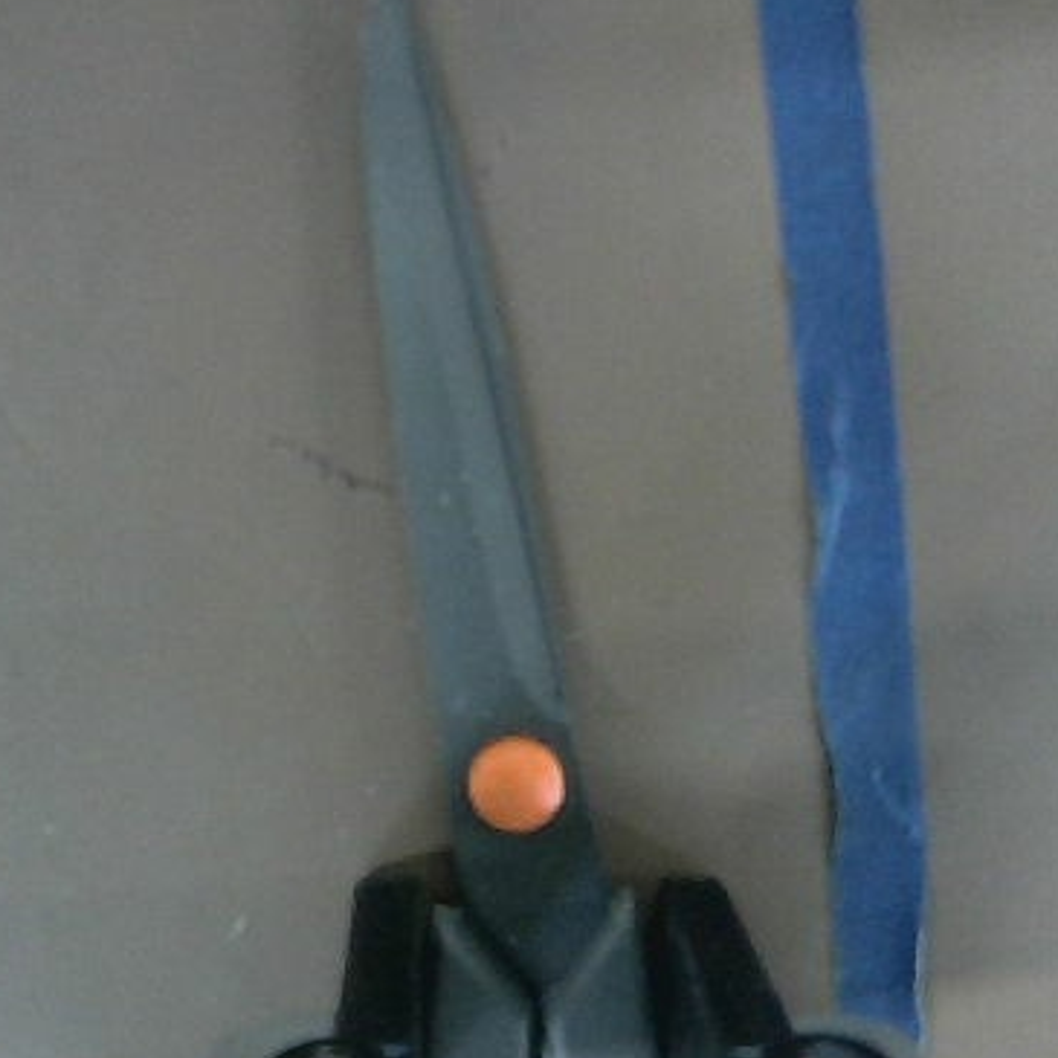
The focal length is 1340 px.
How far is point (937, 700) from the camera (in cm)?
14.5
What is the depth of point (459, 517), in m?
0.139
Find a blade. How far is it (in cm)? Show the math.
Pixel: (537, 897)
Edges: (371, 6), (552, 980)
Apparent size = sqrt((552 - 371)^2 + (980 - 6)^2) = 991 px
Actual size: about 10.1 cm
Distance = focal length * actual size / apparent size = 1340 * 10.1 / 991 = 13.7 cm
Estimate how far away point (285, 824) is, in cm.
14.9
